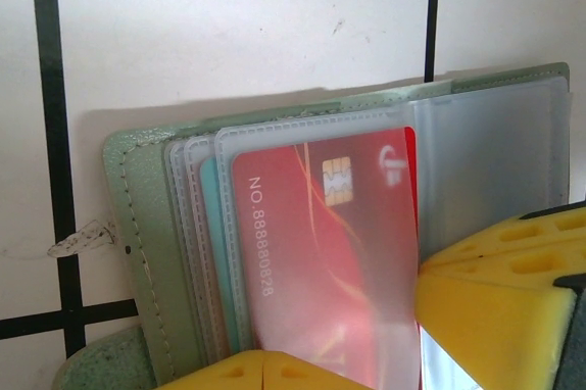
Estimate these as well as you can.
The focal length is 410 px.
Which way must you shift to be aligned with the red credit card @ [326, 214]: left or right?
Right
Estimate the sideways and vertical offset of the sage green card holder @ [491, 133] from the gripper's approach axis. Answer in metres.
Right 0.073m; up 0.041m
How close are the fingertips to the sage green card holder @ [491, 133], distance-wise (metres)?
0.103m
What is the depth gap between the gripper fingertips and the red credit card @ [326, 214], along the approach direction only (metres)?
0.018m
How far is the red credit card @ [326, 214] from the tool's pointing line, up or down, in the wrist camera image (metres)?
Up 0.031m
